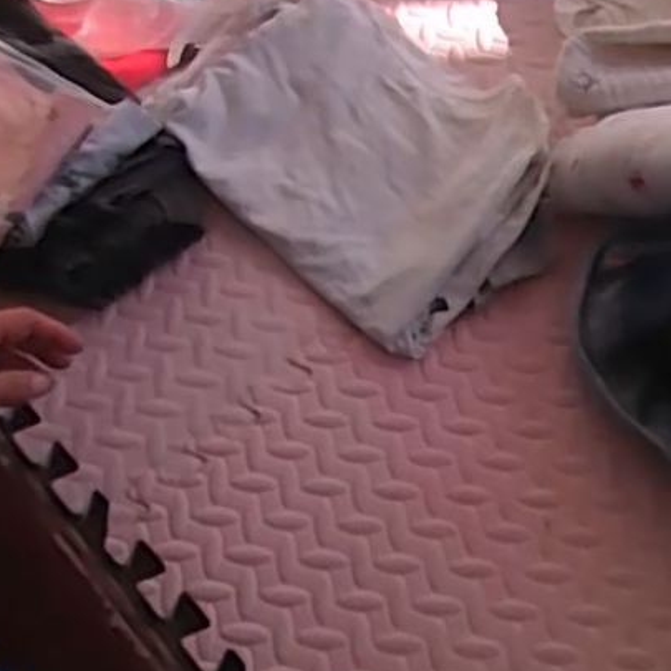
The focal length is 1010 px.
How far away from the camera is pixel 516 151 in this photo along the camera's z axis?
2.451 ft

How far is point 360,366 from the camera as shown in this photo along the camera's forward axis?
746 millimetres

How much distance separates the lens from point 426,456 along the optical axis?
2.345 ft

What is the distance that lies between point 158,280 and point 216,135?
0.129 m

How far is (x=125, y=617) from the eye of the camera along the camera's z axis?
0.690 meters

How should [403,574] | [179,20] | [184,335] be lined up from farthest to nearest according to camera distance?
[179,20] → [184,335] → [403,574]

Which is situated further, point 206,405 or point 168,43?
point 168,43

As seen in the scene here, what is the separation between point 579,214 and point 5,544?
1.508 ft

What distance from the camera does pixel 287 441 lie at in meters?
0.730

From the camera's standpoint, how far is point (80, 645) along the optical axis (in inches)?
26.97

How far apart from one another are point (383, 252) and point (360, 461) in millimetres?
156

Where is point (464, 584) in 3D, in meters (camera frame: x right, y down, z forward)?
(0.086, 0.159, 0.676)

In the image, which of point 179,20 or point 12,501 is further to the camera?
point 179,20

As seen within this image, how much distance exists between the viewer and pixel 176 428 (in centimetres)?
74.1

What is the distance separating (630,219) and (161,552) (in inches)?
15.77

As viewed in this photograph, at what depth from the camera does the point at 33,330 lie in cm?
64.7

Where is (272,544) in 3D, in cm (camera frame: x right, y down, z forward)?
(-3.9, 13.5, 69.9)

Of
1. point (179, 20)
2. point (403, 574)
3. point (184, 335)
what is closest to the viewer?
point (403, 574)

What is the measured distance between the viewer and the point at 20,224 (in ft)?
2.487

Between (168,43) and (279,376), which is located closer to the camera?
(279,376)

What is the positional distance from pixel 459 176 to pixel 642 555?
0.305m

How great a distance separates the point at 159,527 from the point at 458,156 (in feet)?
1.134

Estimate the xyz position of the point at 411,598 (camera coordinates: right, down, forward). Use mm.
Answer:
(51, 167, 676)
